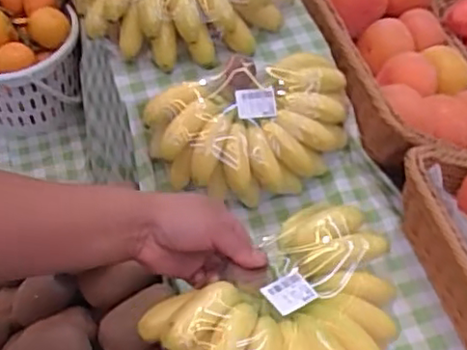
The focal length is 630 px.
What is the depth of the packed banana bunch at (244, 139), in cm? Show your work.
Endpoints: (141, 116), (348, 116)
Physical size ≈ 20.5 cm
Size in pixels = 348 - 141 = 207 px
Depth = focal length * physical size / size in pixels = 630 * 20.5 / 207 = 62.4 cm
